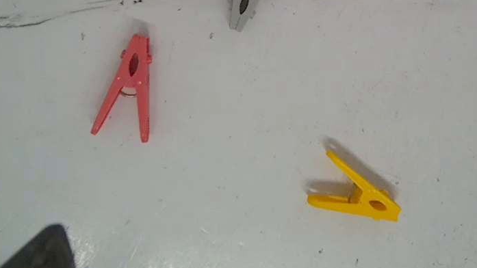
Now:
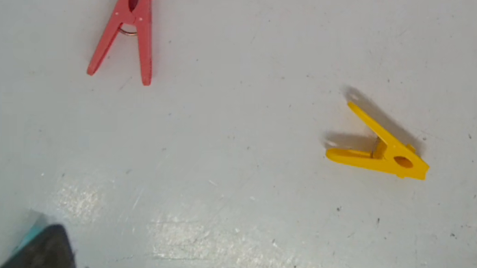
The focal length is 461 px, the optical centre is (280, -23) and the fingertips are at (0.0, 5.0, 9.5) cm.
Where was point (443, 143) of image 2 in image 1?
[414, 187]
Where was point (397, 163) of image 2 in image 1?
[372, 206]
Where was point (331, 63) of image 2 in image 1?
[311, 116]
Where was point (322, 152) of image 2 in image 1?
[304, 198]
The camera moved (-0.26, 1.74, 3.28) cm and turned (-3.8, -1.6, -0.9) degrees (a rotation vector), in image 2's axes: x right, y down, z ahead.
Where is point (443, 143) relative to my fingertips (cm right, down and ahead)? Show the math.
In image 1: (414, 187)
Lens distortion: small
With the camera's turn undone = (414, 187) rotated by (3.8, 1.6, 0.9) degrees = (421, 155)
Parallax in x = 421 - 443 = -22 px
Pixels from centre = 421 - 280 = 141 px
Depth = (focal length * move right - pixels from centre * move ahead) / parallax = (461 * (-0.26) - 141 * 3.28) / (-22) = (-119.86 - 462.48) / (-22) = -582.34 / (-22) = 26.5 cm
Right of the camera ~ 9.4 cm
Down from the camera ~ 9.0 cm
From the fingertips = (right, down, depth) - fingertips = (9.4, 9.0, 26.5) - (0.0, 5.0, 9.5) = (9.4, 4.0, 17.0) cm
Between the fingers? no
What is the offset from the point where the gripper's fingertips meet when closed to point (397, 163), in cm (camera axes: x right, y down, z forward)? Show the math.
In image 1: (372, 206)
Lens distortion: small
With the camera's turn undone = (372, 206) rotated by (3.8, 1.6, 0.9) degrees = (379, 172)
Parallax in x = 379 - 397 = -18 px
Pixels from centre = 379 - 280 = 99 px
Depth = (focal length * move right - pixels from centre * move ahead) / parallax = (461 * (-0.26) - 99 * 3.28) / (-18) = (-119.86 - 324.72) / (-18) = -444.58 / (-18) = 24.7 cm
Right of the camera ~ 6.3 cm
Down from the camera ~ 9.3 cm
From the fingertips = (right, down, depth) - fingertips = (6.3, 9.3, 24.7) - (0.0, 5.0, 9.5) = (6.3, 4.3, 15.2) cm
Between the fingers? no
